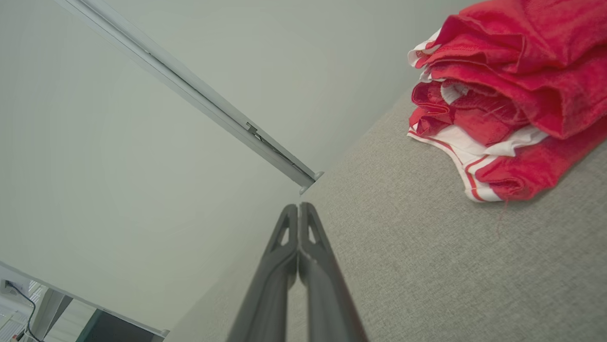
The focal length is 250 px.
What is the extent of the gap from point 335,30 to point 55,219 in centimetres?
108.3

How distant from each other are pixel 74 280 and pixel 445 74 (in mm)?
1352

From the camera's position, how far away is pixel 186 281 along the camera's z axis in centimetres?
97.4

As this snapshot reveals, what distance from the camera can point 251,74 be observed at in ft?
2.250

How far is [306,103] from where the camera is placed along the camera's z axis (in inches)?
28.84

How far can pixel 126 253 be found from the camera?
889 mm

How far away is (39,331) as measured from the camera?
127.0cm

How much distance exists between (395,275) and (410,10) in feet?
2.259

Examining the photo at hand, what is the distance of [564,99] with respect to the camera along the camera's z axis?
0.489 ft

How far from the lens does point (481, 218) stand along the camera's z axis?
0.611ft

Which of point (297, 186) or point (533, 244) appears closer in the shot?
point (533, 244)

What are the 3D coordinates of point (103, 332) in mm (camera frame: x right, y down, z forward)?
(-1497, 1205, 1691)

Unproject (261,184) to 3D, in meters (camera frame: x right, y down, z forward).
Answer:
(-0.145, 0.045, 0.830)

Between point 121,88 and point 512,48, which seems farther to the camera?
point 121,88

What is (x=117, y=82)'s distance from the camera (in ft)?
2.167

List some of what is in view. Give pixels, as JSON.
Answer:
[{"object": "garment", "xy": [510, 100]}, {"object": "cable", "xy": [32, 317]}]

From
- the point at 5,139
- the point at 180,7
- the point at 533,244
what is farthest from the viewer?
the point at 5,139

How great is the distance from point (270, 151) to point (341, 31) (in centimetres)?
37.6
